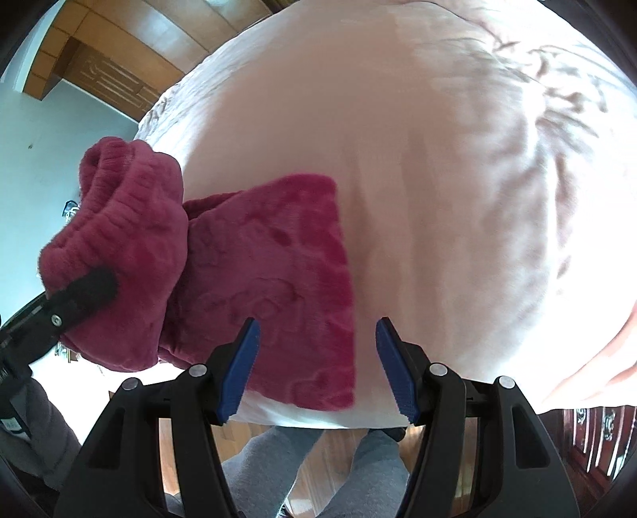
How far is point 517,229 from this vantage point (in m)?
0.163

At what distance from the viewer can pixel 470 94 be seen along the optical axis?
187mm

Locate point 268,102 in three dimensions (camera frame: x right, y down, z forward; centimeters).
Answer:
(-7.5, -24.9, 31.9)

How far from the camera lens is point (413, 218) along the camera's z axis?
0.684ft

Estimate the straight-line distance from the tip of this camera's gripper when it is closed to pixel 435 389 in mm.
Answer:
73

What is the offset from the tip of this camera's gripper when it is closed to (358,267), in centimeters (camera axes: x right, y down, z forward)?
(3.7, -3.2, 9.4)

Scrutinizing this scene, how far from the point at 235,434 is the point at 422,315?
123.9 cm

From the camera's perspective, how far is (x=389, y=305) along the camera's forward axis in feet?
0.688

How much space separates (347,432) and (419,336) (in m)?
0.798

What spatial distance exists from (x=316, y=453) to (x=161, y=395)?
1.016 m

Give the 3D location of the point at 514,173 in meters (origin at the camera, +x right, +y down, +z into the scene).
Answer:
(0.186, -0.084, 0.165)

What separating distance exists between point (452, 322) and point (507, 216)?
0.356ft

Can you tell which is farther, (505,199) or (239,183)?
(239,183)

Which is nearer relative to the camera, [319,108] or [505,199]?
[505,199]

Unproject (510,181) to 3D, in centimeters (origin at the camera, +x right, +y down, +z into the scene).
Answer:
(18.0, -7.5, 16.7)

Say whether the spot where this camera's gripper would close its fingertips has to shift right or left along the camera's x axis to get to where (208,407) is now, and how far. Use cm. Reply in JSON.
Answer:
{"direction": "left", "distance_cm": 3.6}

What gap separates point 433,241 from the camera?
203 millimetres

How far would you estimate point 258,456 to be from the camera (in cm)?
44.1

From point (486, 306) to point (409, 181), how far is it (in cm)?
13.3

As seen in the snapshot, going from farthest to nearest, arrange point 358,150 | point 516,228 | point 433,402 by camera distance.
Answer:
point 358,150, point 516,228, point 433,402

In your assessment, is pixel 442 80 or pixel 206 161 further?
pixel 206 161

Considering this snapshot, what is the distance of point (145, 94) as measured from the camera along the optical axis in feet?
6.181

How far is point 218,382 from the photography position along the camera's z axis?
7.3cm

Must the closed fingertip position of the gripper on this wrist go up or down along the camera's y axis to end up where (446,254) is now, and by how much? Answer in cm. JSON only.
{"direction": "up", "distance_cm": 4.3}

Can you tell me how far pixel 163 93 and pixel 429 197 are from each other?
1.859m

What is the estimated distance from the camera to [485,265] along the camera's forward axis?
0.586 feet

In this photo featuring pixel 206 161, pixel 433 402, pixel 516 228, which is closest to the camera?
pixel 433 402
